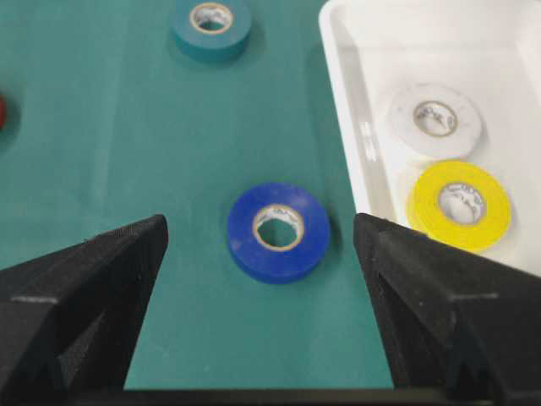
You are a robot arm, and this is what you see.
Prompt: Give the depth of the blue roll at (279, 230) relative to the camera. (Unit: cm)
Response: 40.7 cm

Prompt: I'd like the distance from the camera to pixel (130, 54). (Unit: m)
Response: 0.472 m

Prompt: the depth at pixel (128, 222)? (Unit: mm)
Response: 401 mm

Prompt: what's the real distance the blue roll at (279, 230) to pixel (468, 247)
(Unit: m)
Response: 0.137 m

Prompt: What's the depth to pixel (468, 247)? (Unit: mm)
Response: 393 mm

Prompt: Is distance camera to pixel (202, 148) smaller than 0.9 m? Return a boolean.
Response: true

